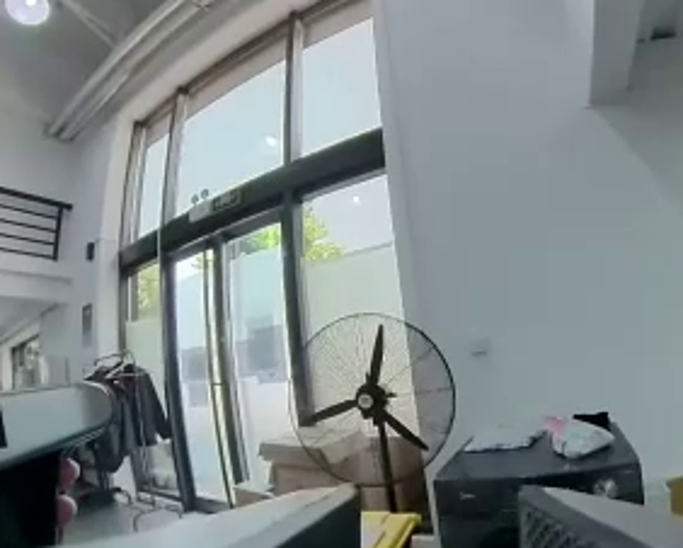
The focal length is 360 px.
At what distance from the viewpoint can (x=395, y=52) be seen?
2.203m

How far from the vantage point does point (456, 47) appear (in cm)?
195.8

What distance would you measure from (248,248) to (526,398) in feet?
8.111

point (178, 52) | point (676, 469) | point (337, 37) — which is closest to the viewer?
point (676, 469)

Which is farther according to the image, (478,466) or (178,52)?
(178,52)

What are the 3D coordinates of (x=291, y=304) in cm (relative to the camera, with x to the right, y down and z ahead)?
(-36.4, 21.6, 271.4)

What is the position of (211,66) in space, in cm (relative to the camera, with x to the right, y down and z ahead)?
(-155.4, -236.5, 406.8)

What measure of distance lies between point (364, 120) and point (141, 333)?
326.0 centimetres

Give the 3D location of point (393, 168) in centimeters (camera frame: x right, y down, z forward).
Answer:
(28.1, -60.5, 206.8)

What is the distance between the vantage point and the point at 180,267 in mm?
3716

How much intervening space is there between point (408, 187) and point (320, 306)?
1079 millimetres

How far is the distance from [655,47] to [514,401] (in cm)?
192.4

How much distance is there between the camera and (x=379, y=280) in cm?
238.7

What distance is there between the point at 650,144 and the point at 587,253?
0.631m

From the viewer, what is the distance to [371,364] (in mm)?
1619

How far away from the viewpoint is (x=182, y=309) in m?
3.594

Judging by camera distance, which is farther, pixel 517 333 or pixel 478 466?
pixel 517 333

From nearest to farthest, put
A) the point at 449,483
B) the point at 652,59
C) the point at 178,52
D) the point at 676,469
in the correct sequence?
the point at 449,483, the point at 676,469, the point at 652,59, the point at 178,52

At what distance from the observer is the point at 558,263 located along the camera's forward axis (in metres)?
1.482

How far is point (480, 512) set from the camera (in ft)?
2.690

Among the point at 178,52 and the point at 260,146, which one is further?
the point at 178,52

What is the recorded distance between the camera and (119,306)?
172.80 inches

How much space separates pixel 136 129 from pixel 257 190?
313.6 cm
